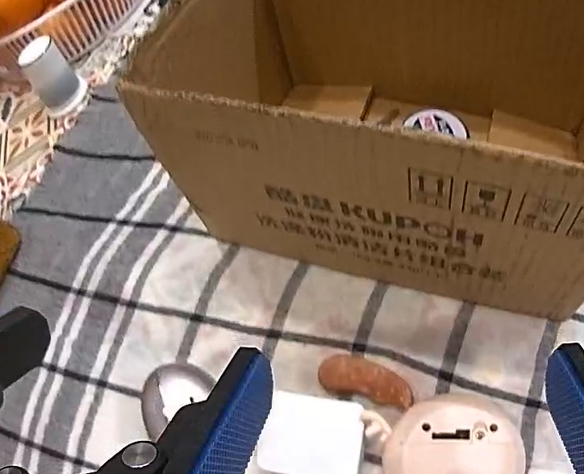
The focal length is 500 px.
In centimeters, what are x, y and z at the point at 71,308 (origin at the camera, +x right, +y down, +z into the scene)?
(-16.5, 5.1, 33.9)

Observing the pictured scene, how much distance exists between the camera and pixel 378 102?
351mm

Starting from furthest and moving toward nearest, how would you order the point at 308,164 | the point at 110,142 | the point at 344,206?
the point at 110,142 → the point at 344,206 → the point at 308,164

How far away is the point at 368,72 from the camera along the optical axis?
335 millimetres

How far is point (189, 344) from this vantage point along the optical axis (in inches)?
12.02

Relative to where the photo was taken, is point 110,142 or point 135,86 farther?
point 110,142

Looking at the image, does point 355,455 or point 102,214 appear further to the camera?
point 102,214

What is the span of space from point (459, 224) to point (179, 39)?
166mm

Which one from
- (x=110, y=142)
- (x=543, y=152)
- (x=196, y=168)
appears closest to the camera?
(x=196, y=168)

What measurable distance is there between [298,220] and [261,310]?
7.9cm

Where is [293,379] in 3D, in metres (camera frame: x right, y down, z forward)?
(-0.001, 0.082, 0.280)

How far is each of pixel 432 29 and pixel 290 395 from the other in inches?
9.03

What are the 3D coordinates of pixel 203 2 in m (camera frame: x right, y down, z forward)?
(-0.053, -0.125, 0.247)

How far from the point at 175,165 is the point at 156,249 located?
112 mm

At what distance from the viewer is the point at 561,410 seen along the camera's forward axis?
96 millimetres

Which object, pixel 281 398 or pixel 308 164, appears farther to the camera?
pixel 281 398

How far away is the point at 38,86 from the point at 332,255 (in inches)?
13.34

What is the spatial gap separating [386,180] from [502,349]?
0.138 metres

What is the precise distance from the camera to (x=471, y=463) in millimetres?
206

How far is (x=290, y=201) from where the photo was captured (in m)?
0.233

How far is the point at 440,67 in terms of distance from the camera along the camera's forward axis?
30.3 cm

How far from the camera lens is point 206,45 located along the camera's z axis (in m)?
0.262

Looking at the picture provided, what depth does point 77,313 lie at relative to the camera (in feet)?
1.101
